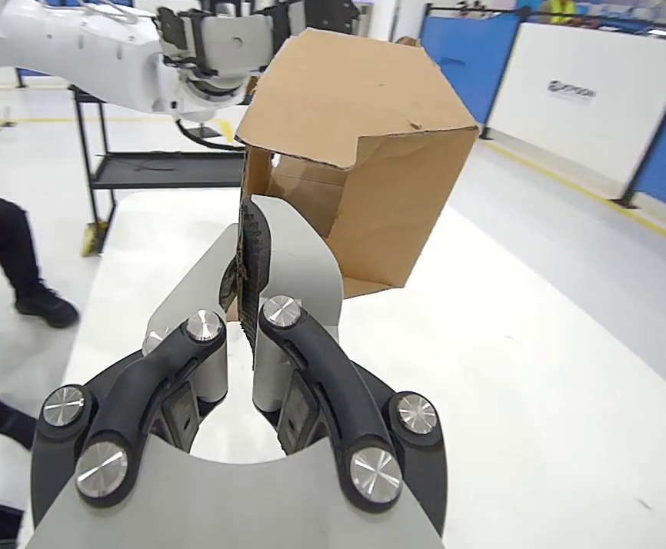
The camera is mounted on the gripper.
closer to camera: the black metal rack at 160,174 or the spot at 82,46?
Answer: spot at 82,46
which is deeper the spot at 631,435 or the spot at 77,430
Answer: spot at 631,435
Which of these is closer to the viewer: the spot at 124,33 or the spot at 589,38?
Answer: spot at 124,33
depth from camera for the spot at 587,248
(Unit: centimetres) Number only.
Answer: 204.4
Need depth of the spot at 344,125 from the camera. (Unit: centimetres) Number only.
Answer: 11.2
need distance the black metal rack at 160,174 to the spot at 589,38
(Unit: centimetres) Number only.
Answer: 284.7
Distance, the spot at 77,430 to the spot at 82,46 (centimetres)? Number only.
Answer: 43.1
